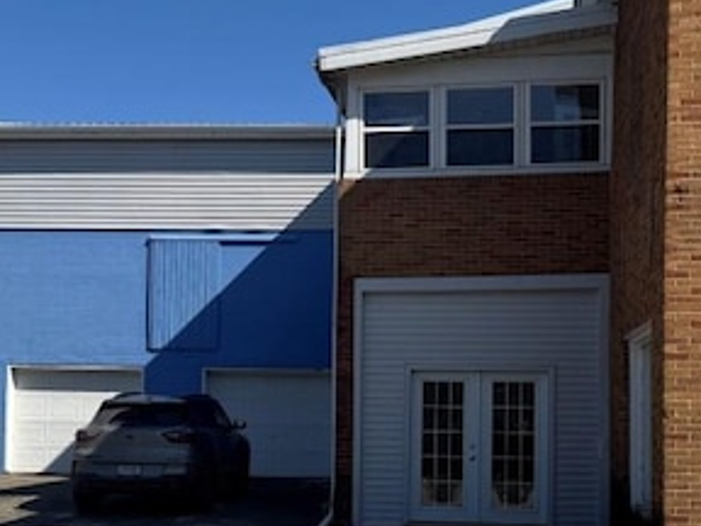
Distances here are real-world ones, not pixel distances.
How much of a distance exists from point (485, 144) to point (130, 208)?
409 inches

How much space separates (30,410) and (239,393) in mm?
4373

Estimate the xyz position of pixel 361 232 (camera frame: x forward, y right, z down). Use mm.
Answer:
(13890, 142, -371)

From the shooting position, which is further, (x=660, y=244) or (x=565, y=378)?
(x=565, y=378)

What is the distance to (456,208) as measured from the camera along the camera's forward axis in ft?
45.0

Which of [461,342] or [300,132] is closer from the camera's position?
[461,342]

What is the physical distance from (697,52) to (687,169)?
1.03 meters

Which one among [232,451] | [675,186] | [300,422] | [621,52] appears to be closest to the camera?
[675,186]

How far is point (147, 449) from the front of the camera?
1420 centimetres

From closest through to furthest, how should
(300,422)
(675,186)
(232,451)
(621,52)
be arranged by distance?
(675,186) → (621,52) → (232,451) → (300,422)

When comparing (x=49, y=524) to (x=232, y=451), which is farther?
(x=232, y=451)

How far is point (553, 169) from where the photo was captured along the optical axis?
13567 millimetres

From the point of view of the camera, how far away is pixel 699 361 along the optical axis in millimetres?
9296

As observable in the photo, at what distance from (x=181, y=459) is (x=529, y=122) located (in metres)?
6.19

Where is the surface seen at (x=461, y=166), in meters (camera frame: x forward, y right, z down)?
(13.83, 1.39, -1.18)

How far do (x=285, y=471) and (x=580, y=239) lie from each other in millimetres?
9968

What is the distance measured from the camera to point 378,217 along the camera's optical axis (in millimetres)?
13871

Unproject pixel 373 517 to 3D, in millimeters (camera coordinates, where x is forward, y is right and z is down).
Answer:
(13489, 288, 3182)

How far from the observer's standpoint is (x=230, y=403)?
855 inches

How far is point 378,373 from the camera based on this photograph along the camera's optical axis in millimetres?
13792

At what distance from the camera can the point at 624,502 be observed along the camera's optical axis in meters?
11.8

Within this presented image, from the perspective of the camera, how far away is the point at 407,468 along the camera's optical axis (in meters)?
13.6

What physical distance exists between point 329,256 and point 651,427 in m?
11.8
